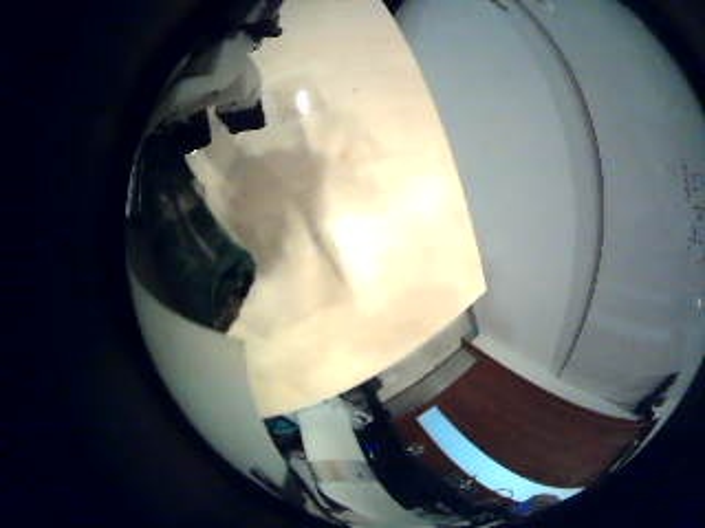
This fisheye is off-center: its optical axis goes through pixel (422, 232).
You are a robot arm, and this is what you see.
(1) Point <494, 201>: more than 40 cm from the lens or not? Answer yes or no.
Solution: yes
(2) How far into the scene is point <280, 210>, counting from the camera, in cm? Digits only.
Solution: 12
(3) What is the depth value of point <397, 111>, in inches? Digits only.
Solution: 7
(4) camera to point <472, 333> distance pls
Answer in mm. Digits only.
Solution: 1449
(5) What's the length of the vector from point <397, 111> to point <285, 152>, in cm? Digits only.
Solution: 13
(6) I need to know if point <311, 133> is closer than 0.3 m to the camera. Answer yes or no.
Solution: yes
